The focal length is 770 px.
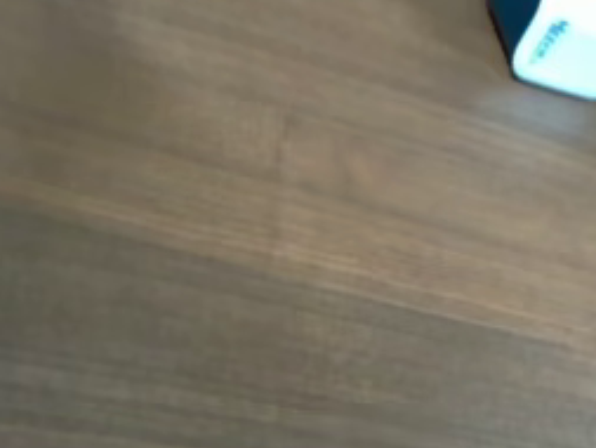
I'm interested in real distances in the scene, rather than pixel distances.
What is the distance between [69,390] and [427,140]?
0.798ft

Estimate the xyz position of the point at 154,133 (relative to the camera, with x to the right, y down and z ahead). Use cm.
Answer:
(-6.5, -4.1, 34.4)

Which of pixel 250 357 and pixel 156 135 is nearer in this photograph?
pixel 250 357

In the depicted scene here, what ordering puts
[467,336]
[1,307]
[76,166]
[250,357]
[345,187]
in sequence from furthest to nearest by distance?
[345,187]
[467,336]
[76,166]
[250,357]
[1,307]

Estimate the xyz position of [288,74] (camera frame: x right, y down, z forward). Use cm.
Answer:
(-0.5, -8.0, 40.9)

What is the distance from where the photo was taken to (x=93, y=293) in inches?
11.12

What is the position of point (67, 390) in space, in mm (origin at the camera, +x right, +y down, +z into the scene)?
(-77, 56, 256)

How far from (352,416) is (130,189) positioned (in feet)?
0.422

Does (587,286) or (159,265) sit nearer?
(159,265)

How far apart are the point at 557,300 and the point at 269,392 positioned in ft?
0.557

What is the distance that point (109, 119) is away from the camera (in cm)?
34.0

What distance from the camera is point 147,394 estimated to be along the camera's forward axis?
26.6 centimetres

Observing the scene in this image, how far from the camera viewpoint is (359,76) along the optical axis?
432mm

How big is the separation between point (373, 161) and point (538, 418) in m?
0.147

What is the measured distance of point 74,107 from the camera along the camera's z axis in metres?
0.336

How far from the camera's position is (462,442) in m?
0.304

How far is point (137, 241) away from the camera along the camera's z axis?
30.4 cm

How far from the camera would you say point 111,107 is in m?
0.344

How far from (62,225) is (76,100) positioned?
0.071m

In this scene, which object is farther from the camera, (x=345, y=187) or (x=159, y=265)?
(x=345, y=187)

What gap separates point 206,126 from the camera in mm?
360

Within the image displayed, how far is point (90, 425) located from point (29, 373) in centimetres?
2.7

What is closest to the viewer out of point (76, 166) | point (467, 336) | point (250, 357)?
point (250, 357)
